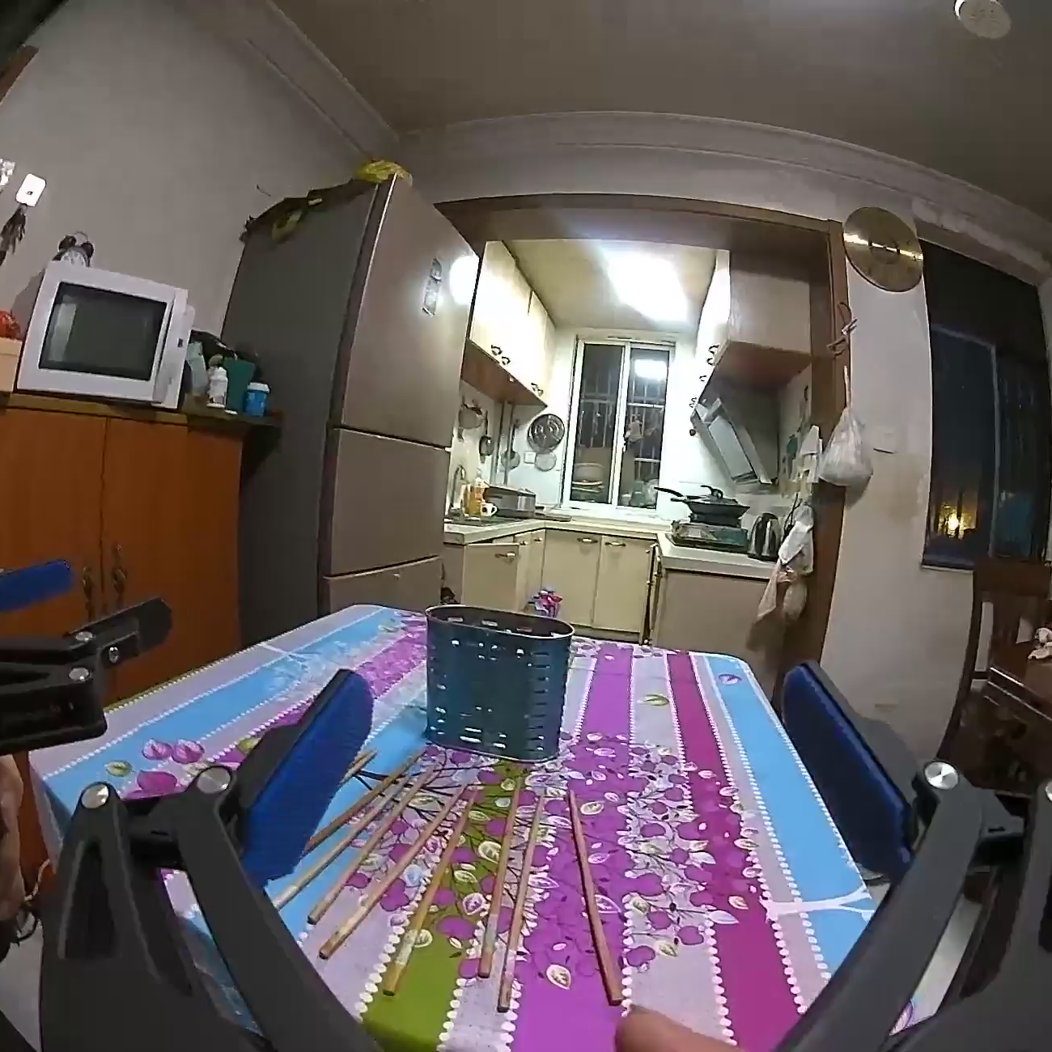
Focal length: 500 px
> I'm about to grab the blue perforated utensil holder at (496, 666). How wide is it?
About 5.5 inches
